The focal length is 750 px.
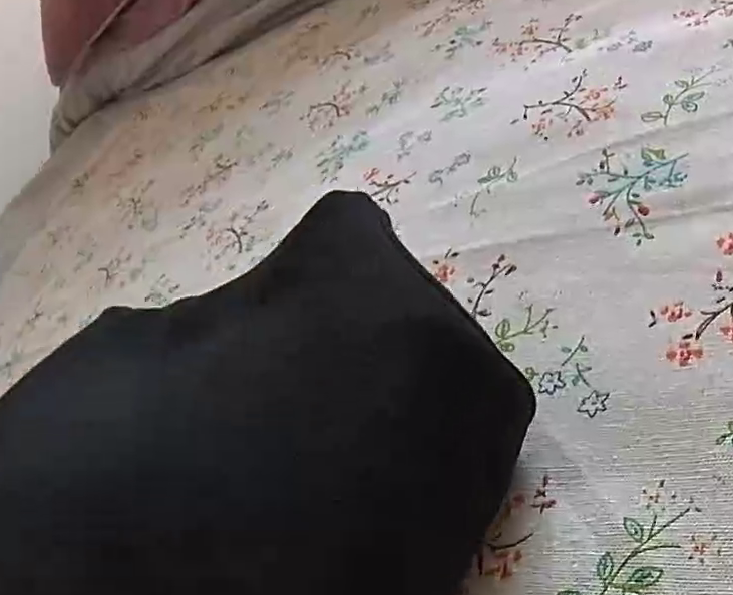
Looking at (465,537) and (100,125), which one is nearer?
(465,537)

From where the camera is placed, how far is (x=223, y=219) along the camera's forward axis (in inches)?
19.07

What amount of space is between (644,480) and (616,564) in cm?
2.5

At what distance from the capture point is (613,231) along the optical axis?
10.27 inches

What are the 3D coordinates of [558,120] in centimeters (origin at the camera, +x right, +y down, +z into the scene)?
(8.5, -8.3, 32.8)

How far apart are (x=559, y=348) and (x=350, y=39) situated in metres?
0.424

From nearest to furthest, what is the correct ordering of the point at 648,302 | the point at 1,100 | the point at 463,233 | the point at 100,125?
the point at 648,302, the point at 463,233, the point at 100,125, the point at 1,100

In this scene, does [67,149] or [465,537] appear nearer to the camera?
[465,537]

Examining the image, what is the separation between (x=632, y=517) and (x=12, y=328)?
2.014 feet

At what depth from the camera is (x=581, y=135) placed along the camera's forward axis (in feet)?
1.023

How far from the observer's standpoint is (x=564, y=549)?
186mm

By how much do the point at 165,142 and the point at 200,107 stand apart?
5.0 cm

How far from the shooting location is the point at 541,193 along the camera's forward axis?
0.980 ft

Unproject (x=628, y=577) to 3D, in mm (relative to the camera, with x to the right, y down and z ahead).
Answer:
(66, 67, 169)

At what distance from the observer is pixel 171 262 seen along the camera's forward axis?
0.491 metres

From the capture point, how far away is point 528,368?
23.9 centimetres

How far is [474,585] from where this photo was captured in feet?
0.636

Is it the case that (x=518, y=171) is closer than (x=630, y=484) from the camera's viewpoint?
No

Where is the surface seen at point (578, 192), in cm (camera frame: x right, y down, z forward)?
(8.2, -4.3, 28.6)

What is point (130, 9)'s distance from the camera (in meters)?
0.946

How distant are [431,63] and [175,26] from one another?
1.821 feet

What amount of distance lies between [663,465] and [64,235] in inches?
26.18

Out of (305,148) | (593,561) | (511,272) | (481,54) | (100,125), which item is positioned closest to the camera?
(593,561)
